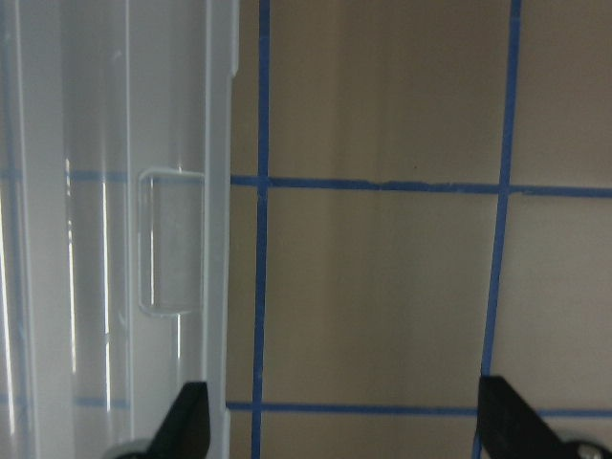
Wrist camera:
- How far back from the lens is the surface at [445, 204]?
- Maybe 17.5 inches.
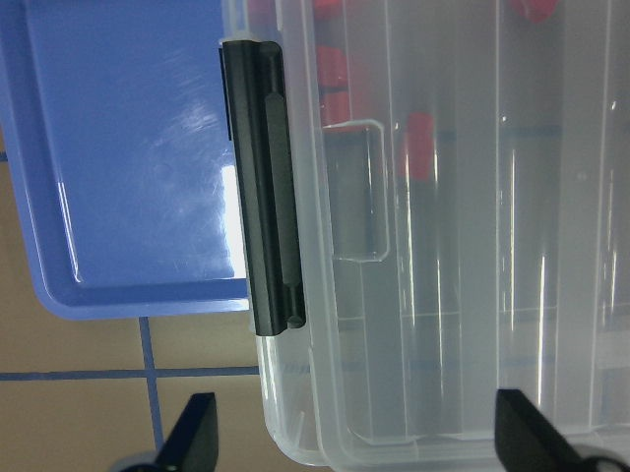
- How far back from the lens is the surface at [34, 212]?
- Maybe 17.0 inches.
